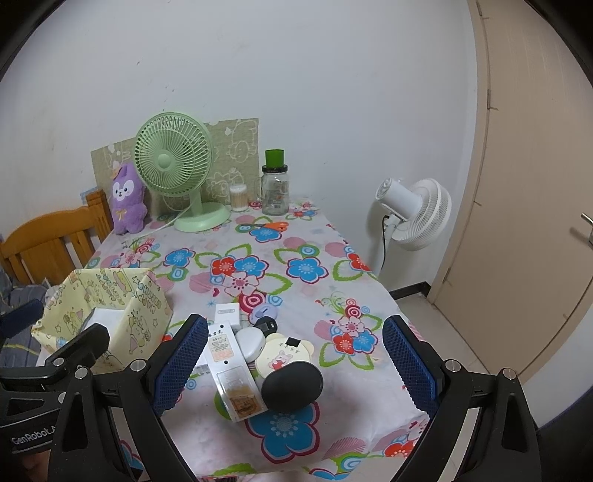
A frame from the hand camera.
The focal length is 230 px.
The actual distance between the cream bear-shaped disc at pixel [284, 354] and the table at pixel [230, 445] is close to 14.0 cm.
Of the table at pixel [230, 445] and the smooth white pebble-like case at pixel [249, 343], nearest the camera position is the table.
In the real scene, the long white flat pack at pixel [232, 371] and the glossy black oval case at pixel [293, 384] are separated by 7.0 cm, point to point.
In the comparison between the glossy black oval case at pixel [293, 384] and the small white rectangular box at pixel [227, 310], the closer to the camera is the glossy black oval case.
